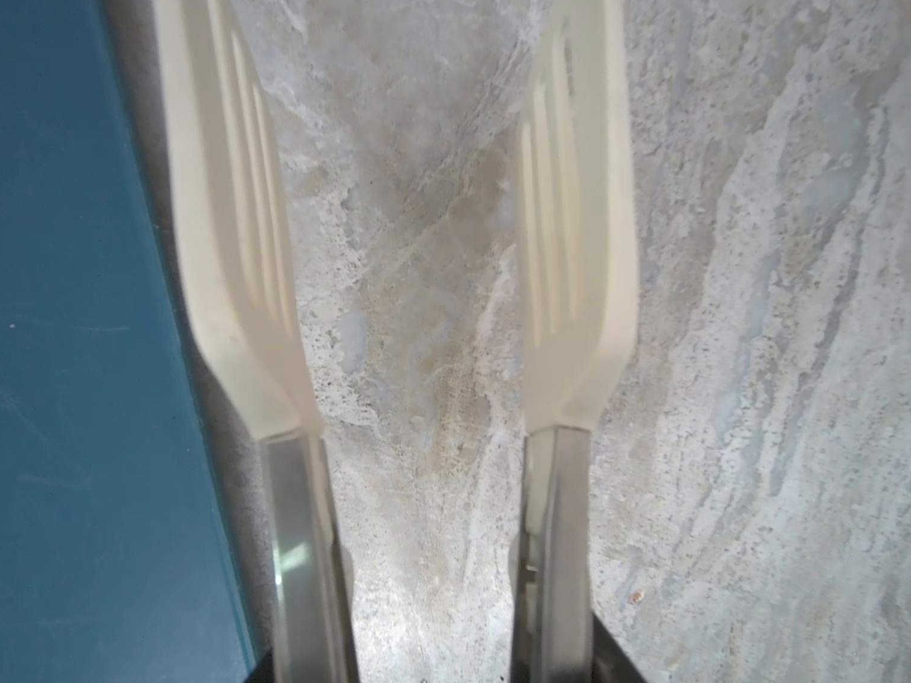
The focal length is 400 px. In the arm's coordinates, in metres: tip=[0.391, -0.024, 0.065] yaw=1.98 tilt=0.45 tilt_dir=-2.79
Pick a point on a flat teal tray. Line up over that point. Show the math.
Flat teal tray: pixel (6, 358)
Where the gripper would land: (427, 521)
Error right in the image ≈ -0.134 m
Error up in the image ≈ 0.055 m
Image right, in the arm's axes = (cos(yaw), sin(yaw)) = (cos(1.98), sin(1.98)) = (-0.398, 0.917)
Image up, in the arm's axes = (-sin(yaw), cos(yaw)) = (-0.917, -0.398)
Move = error right × image right + error up × image up = -0.134 × (-0.398, 0.917) + 0.055 × (-0.917, -0.398) = (0.003, -0.145) m
New position = tip + move = (0.391, -0.024) + (0.003, -0.145) = (0.394, -0.169) m
Distance to move = √(0.003² + (-0.145)²) = 0.145 m
Lined up to begin with (within 0.02 m)? 0.145 ≥ 0.02, so no
